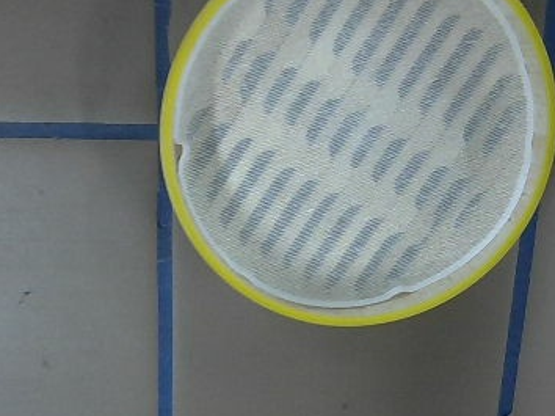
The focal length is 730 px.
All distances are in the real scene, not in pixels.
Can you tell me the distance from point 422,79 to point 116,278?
0.233 metres

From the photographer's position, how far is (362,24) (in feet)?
1.410

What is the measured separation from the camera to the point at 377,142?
0.444 metres

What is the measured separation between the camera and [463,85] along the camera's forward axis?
0.437 m

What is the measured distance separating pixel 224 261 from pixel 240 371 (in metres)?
0.105

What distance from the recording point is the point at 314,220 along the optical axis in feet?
1.484

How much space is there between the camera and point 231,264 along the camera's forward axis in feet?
1.426

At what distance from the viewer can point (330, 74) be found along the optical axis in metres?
0.436

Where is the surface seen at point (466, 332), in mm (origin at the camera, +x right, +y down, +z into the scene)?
(128, 84, 496)

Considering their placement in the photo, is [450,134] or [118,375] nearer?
[450,134]

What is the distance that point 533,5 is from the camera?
0.455 meters

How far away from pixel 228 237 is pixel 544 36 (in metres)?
0.229

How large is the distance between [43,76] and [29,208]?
8.5cm

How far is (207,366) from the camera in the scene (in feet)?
1.631

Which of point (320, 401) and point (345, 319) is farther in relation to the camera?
point (320, 401)

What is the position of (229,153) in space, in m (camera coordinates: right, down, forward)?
(-0.029, -0.033, 0.443)

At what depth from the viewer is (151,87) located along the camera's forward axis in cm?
46.0

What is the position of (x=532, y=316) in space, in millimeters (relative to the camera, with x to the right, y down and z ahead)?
(171, 73, 494)

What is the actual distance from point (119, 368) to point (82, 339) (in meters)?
0.032

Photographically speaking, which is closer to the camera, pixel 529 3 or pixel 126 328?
pixel 529 3

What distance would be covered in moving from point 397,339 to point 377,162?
5.08 inches
